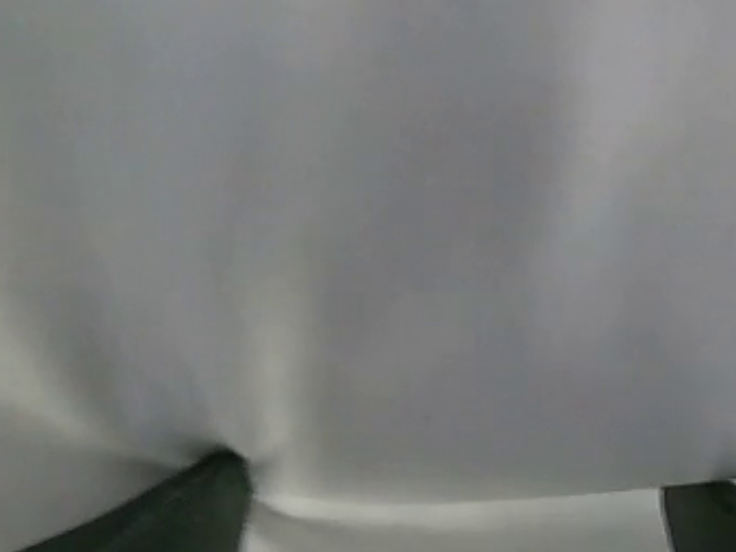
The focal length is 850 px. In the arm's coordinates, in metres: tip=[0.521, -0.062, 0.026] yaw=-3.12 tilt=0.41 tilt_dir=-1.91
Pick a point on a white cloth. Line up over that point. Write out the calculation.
White cloth: pixel (412, 172)
Going straight down, the gripper lands at: (446, 457)
Offset right in the image ≈ -0.006 m
Offset up in the image ≈ 0.052 m
Image right, in the arm's axes = (cos(yaw), sin(yaw)) = (cos(-3.12), sin(-3.12)) = (-1.000, -0.022)
Image up, in the arm's axes = (-sin(yaw), cos(yaw)) = (0.022, -1.000)
Move = offset right × image right + offset up × image up = -0.006 × (-1.000, -0.022) + 0.052 × (0.022, -1.000) = (0.007, -0.052) m
Target = tip + move = (0.521, -0.062) + (0.007, -0.052) = (0.528, -0.114) m
Length of the move = √(0.007² + (-0.052)²) = 0.052 m
Lined up to begin with (within 0.02 m)? 0.052 ≥ 0.02, so no
